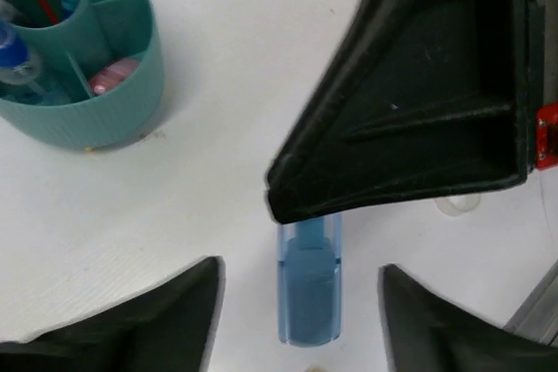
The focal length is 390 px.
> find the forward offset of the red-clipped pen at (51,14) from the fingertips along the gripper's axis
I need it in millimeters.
About 226 millimeters, forward only.
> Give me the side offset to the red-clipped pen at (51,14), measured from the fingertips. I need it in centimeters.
Roughly 19.5 centimeters to the left.
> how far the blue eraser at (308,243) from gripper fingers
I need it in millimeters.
12 millimeters away.
